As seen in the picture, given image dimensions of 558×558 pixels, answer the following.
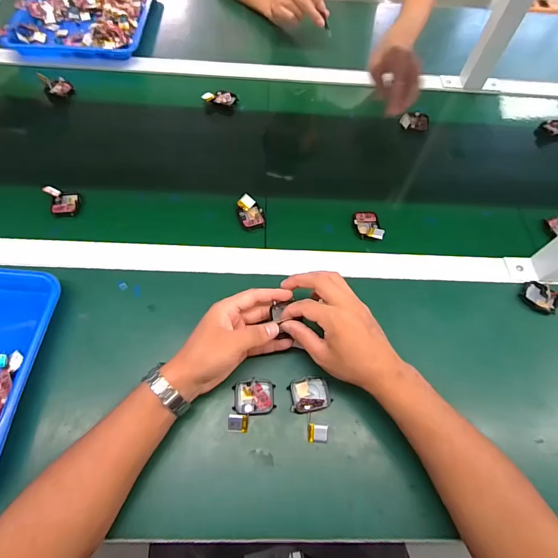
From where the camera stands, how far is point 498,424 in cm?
42.3

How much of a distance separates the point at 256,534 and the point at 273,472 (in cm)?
5.6

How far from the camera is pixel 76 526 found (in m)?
0.293

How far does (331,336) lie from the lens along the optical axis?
0.353 meters

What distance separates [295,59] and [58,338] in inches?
30.20

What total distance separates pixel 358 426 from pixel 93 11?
3.006ft

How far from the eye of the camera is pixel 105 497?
1.022 feet

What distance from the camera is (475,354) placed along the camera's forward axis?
46.6cm

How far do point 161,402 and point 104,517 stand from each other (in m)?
0.104

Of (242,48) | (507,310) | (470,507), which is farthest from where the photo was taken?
(242,48)

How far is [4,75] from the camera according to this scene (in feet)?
2.386

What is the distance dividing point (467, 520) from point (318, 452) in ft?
0.480

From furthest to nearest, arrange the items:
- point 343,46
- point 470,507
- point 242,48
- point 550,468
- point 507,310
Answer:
point 343,46 → point 242,48 → point 507,310 → point 550,468 → point 470,507

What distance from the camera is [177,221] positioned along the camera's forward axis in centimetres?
53.7

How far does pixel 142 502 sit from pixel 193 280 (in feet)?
0.828

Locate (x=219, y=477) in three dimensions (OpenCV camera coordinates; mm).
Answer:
(-62, 208, 372)

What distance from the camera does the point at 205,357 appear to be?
0.356 meters

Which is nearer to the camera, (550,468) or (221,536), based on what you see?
(221,536)

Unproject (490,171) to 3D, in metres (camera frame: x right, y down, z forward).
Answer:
(0.443, -0.226, 0.745)

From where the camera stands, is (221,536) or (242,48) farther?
(242,48)

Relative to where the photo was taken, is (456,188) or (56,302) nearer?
(56,302)

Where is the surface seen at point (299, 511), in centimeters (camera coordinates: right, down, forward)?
(2.1, 23.4, 35.7)

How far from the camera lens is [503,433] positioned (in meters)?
0.419
